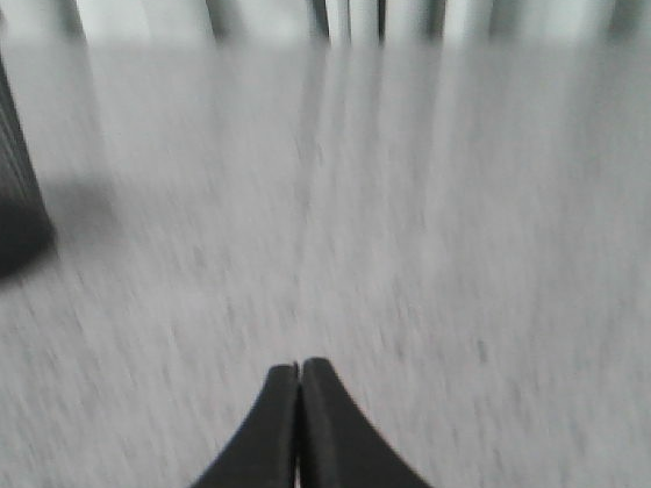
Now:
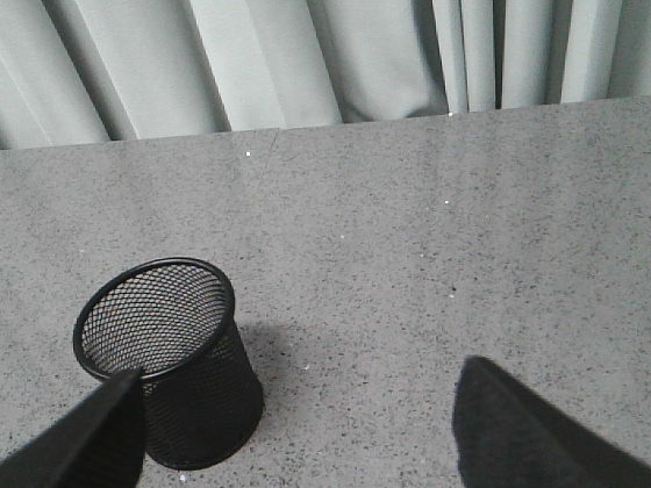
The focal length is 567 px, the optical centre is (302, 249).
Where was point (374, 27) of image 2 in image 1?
out of view
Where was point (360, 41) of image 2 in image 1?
out of view
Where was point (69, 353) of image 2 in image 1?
out of view
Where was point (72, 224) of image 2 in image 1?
out of view
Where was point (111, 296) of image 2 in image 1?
out of view
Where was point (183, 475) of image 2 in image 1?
out of view
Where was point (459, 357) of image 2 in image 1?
[320, 213]
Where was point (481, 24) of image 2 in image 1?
out of view
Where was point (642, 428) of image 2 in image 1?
[527, 267]
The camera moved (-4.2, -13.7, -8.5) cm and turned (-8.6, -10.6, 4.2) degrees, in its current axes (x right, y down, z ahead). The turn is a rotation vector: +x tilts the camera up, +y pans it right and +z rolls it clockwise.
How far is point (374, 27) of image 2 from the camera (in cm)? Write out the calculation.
In image 1: out of view, so can't triangulate
Estimated depth: about 60.7 cm
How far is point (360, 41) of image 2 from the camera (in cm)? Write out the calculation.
In image 1: out of view, so can't triangulate
Estimated depth: about 62.1 cm
